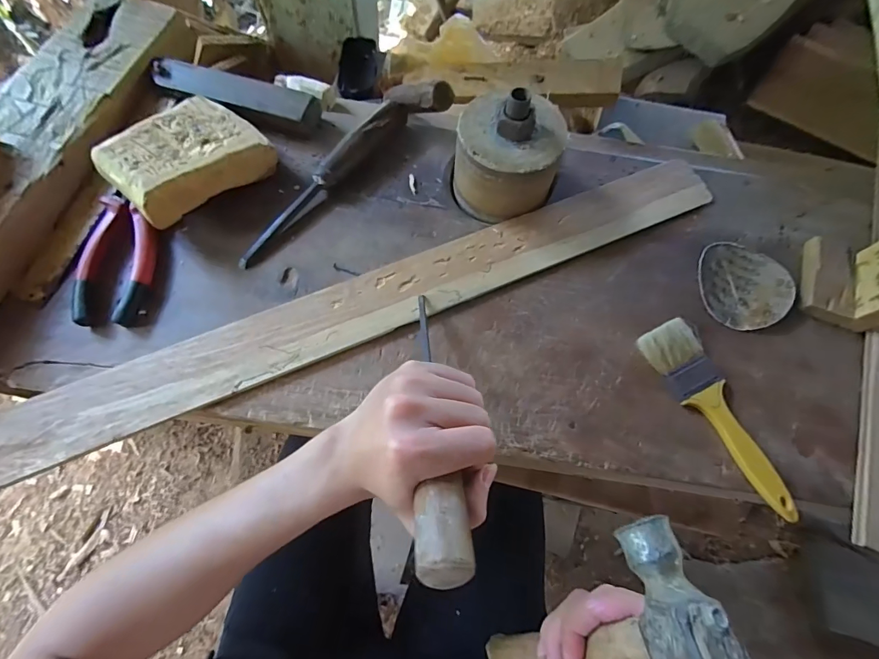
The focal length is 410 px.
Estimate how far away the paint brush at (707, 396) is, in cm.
35.4
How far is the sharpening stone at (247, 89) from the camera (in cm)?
44.9
